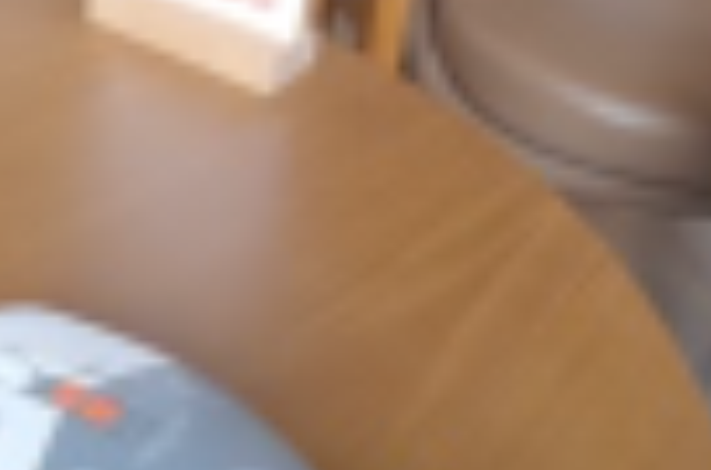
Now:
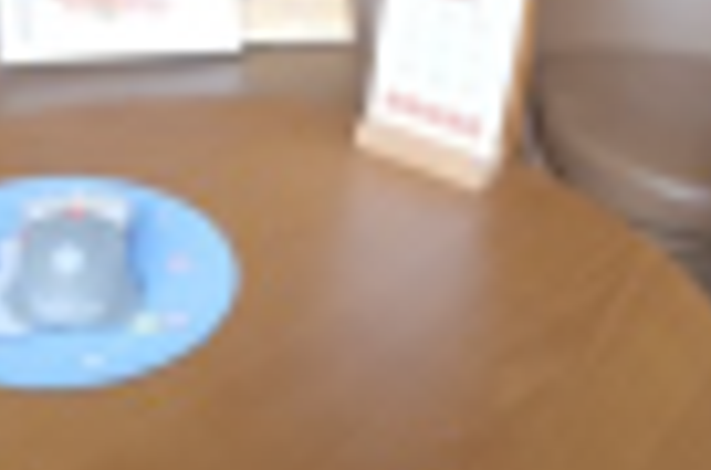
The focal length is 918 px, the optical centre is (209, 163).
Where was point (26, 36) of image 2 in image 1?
out of view
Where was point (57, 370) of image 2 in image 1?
out of view
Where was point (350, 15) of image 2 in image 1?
out of view
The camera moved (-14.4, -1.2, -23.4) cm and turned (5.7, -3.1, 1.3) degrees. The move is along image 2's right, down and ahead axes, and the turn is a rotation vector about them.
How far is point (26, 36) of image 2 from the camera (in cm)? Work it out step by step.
Same point in image 1: out of view, so can't triangulate
Depth by eye ≈ 99.3 cm
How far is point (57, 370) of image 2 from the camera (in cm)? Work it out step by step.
Same point in image 1: out of view, so can't triangulate
Depth by eye ≈ 44.9 cm
